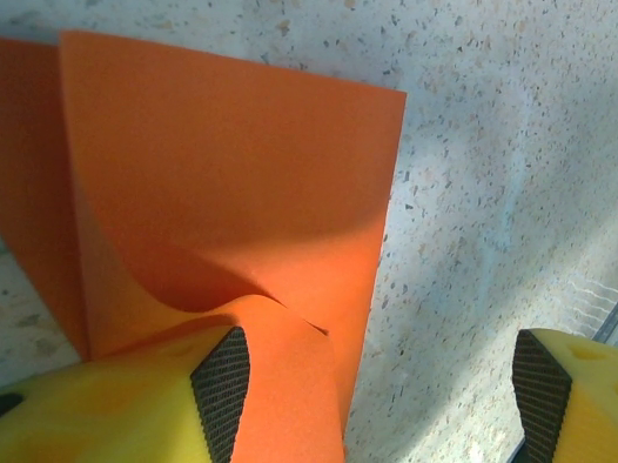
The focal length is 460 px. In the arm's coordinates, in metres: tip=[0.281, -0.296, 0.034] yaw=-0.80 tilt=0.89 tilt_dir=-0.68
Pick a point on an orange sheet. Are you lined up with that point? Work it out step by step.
Orange sheet: pixel (230, 178)
Where the gripper would land if it went straight down: (306, 305)
Error right in the image ≈ -0.015 m
Error up in the image ≈ 0.037 m
Image right, in the arm's axes = (cos(yaw), sin(yaw)) = (cos(-0.80), sin(-0.80)) = (0.697, -0.717)
Image up, in the arm's axes = (-sin(yaw), cos(yaw)) = (0.717, 0.697)
Move = error right × image right + error up × image up = -0.015 × (0.697, -0.717) + 0.037 × (0.717, 0.697) = (0.016, 0.037) m
Target = tip + move = (0.281, -0.296) + (0.016, 0.037) = (0.297, -0.259) m
Length of the move = √(0.016² + 0.037²) = 0.040 m
Lined up (within 0.02 m)? 0.040 ≥ 0.02, so no
